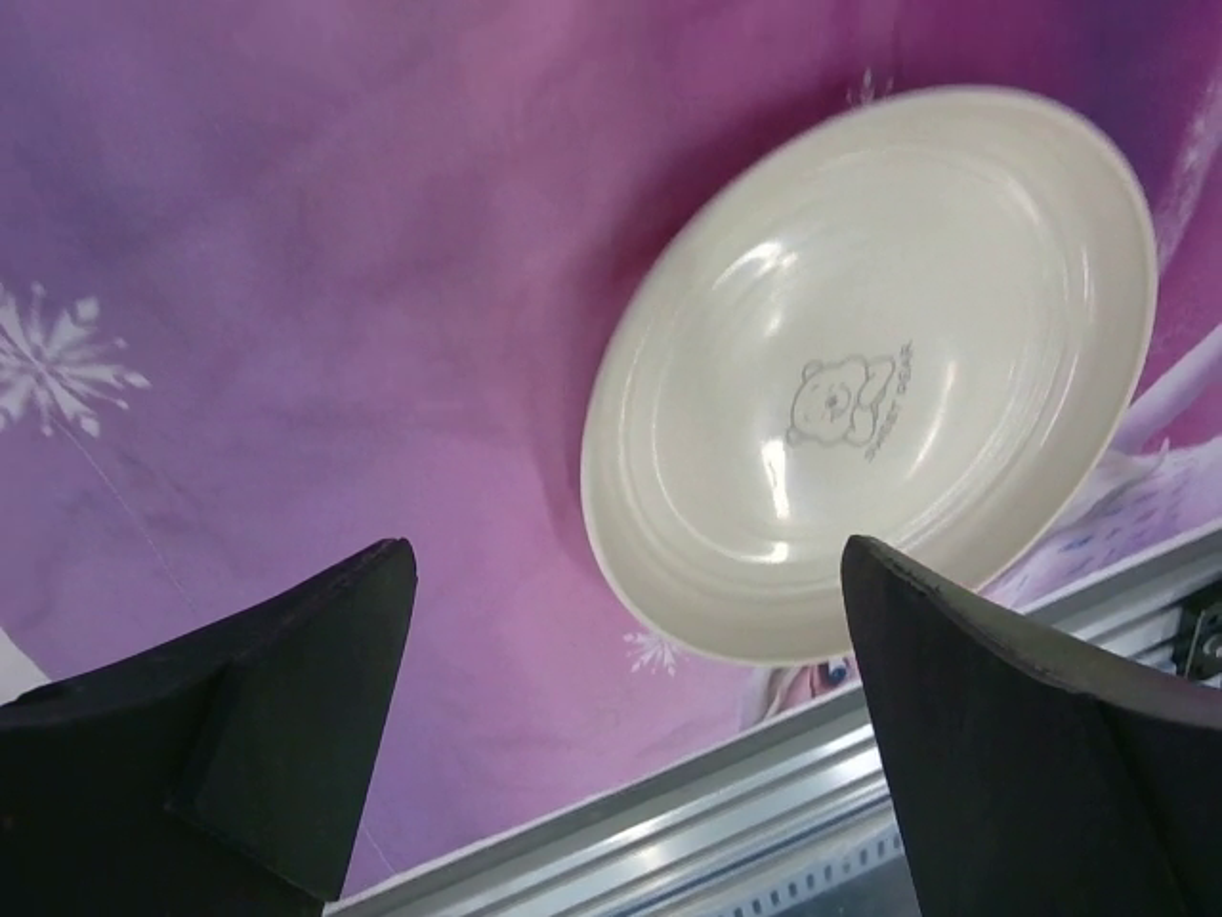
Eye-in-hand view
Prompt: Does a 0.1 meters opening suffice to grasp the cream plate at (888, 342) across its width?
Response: No.

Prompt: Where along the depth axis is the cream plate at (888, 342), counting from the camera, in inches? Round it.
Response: Approximately 10 inches.

